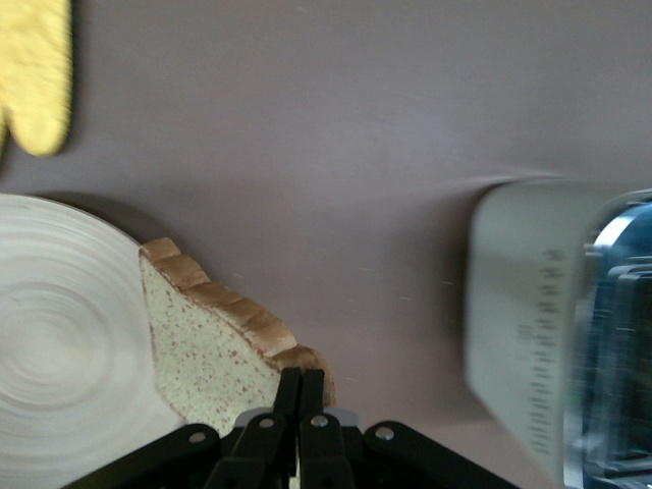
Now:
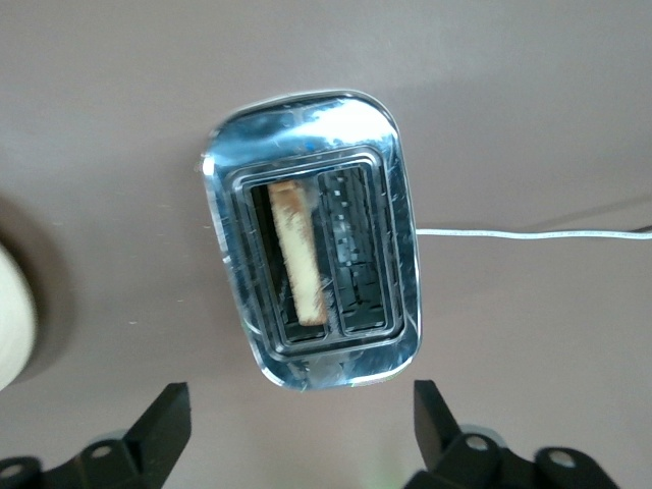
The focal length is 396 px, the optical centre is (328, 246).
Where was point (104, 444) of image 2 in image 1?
on the gripper
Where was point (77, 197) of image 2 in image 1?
[271, 249]
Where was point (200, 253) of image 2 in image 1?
[391, 327]
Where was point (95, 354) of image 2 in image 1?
hidden
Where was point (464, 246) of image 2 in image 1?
out of view
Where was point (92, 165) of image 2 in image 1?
[299, 215]
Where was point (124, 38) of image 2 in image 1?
[375, 87]
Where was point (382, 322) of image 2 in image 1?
out of view
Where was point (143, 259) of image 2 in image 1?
[325, 329]
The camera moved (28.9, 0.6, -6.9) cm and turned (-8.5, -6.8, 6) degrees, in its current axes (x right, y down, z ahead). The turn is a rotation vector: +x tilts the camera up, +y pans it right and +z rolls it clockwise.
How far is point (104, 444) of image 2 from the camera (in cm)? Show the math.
In image 1: it moves with the camera, so can't triangulate
Depth by eye ≈ 10.7 cm
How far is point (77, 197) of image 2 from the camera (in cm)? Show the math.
In image 1: (271, 249)
Lens distortion: small
With the camera's turn undone = (271, 249) rotated by (8.5, 6.8, -6) degrees = (316, 194)
Disparity in x = 316 - 77 = 239 px
Pixels from centre = 316 - 328 = -12 px
Depth = (focal length * move right - pixels from centre * move ahead) / disparity = (396 * 28.9 - (-12) * (-6.9)) / 239 = (11444.4 - 82.8) / 239 = 11361.6 / 239 = 47.5 cm
